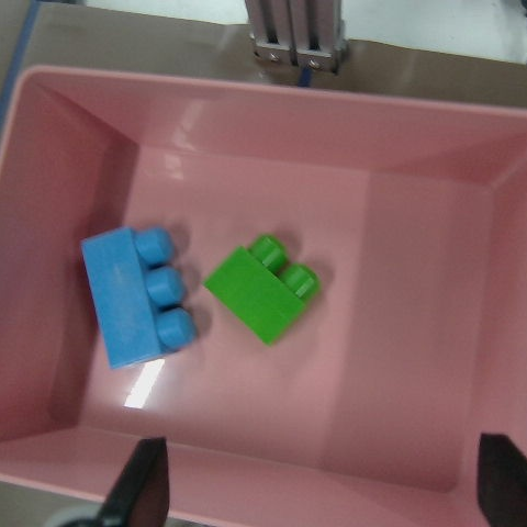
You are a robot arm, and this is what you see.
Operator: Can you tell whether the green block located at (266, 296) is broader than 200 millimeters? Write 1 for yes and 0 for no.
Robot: 0
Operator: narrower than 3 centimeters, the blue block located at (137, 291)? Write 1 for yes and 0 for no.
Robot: 0
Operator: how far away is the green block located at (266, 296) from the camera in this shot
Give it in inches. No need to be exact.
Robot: 14 inches
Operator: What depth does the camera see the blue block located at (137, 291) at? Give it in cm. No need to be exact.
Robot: 36 centimeters
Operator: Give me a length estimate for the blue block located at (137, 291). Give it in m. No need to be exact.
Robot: 0.10 meters
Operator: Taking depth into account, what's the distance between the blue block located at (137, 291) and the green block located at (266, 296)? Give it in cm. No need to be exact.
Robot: 9 centimeters
